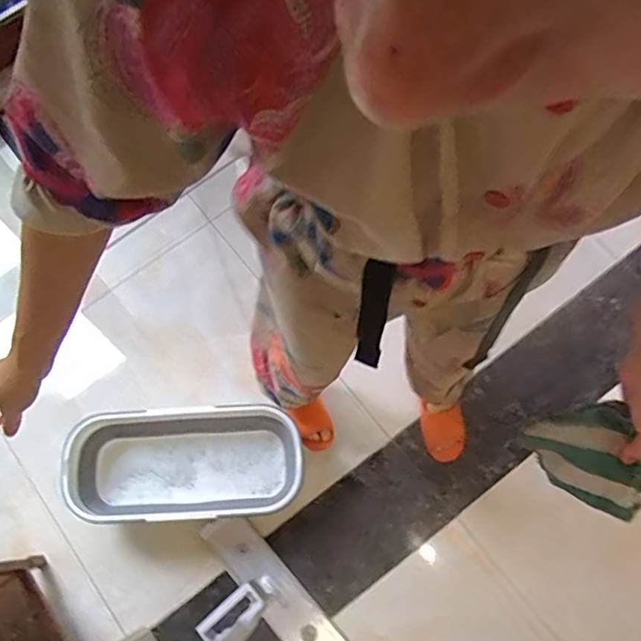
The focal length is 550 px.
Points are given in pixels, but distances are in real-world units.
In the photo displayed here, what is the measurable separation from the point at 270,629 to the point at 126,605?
0.33m

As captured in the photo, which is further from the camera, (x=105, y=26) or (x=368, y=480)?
(x=368, y=480)

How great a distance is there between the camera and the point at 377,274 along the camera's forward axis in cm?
55.4

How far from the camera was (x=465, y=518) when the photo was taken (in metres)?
1.29

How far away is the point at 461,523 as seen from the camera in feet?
4.22

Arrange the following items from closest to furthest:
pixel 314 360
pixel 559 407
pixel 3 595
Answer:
pixel 314 360
pixel 3 595
pixel 559 407

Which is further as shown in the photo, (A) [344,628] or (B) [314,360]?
(A) [344,628]

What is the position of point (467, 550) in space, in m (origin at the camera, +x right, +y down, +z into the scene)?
(0.340, 0.543, 1.272)

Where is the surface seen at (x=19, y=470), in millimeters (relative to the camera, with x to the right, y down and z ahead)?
(-763, 379, 1301)

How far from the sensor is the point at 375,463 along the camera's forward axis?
4.343 feet

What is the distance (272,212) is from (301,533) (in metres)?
0.92

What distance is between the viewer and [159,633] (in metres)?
1.18

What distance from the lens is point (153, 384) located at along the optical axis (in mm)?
1365

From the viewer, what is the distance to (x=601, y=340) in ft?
4.72

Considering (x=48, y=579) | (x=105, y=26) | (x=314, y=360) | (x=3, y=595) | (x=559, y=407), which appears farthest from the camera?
(x=559, y=407)

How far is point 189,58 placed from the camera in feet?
0.83

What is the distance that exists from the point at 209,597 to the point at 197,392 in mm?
498

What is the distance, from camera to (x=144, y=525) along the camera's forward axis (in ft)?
3.90

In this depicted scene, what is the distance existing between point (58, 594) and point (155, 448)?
40.7cm

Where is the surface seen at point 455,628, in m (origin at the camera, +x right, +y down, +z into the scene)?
(0.306, 0.702, 1.212)

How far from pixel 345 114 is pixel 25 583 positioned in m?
1.30

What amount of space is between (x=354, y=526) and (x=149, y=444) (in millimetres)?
533
